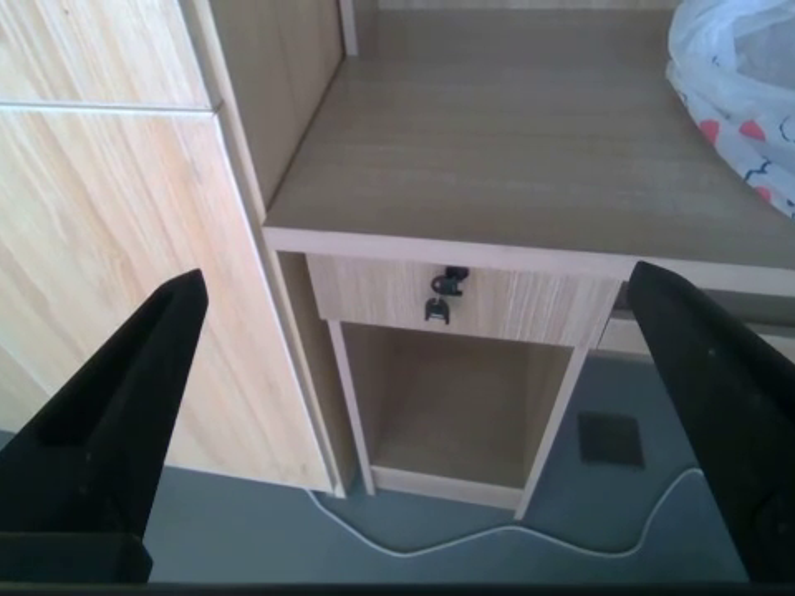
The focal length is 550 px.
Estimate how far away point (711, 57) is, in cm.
48.0
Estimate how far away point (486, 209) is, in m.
0.483
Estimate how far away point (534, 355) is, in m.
0.946
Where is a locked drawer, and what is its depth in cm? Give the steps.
Position in the image: (514, 305)
Endpoints: (314, 285), (607, 314)
Size in pixels = √((607 - 314)² + (314 - 285)²) = 294 px
True size ≈ 28.6 cm
Depth = focal length × true size / size in pixels = 550 × 28.6 / 294 = 53.5 cm
